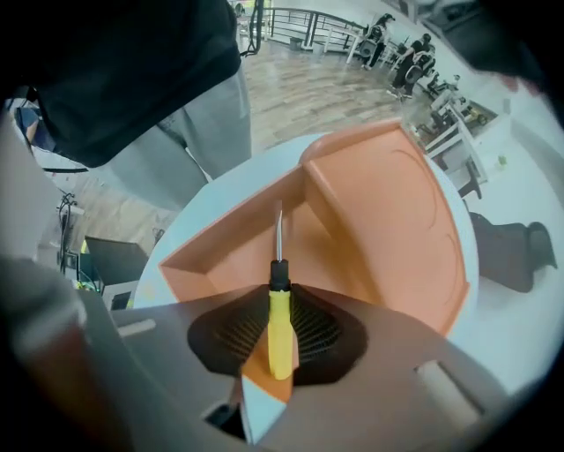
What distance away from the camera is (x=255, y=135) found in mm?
1032

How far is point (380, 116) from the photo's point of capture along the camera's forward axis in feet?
3.52

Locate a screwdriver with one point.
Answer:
(279, 327)

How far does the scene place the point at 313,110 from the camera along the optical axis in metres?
1.07

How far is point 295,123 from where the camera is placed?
1045 millimetres

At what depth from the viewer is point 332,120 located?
104.9cm
